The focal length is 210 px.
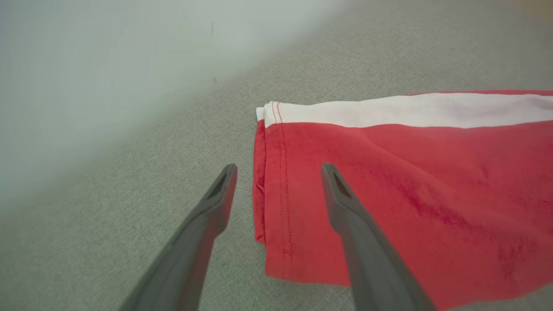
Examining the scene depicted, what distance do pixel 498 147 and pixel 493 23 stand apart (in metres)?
0.323

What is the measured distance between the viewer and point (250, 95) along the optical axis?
0.258m

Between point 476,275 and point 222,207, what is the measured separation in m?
0.176

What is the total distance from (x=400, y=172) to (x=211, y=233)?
15.0 centimetres

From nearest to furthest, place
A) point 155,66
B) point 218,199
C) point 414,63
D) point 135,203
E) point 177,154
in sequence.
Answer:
point 218,199 → point 135,203 → point 177,154 → point 414,63 → point 155,66

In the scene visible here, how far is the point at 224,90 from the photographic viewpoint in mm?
274

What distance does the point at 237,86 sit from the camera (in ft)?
0.900

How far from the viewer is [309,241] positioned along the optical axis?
0.152 metres

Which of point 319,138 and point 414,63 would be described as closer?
point 319,138

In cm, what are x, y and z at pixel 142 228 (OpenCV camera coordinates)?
(-11.8, 5.6, 17.8)

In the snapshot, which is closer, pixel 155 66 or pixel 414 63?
pixel 414 63

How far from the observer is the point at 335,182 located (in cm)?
9.0

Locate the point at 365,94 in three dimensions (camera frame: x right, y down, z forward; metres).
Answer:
(0.102, -0.081, 0.242)

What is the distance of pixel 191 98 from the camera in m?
0.395

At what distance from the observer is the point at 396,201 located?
0.530ft

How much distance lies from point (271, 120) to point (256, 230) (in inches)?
4.08

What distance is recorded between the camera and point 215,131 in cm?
23.1

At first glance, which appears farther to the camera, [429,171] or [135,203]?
[135,203]

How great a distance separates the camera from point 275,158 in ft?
0.620

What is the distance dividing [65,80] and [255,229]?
0.319m

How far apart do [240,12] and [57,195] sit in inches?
14.61

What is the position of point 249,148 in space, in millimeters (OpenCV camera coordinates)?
(-29, -17, 214)

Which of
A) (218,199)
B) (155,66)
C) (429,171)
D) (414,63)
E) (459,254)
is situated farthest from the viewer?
(155,66)
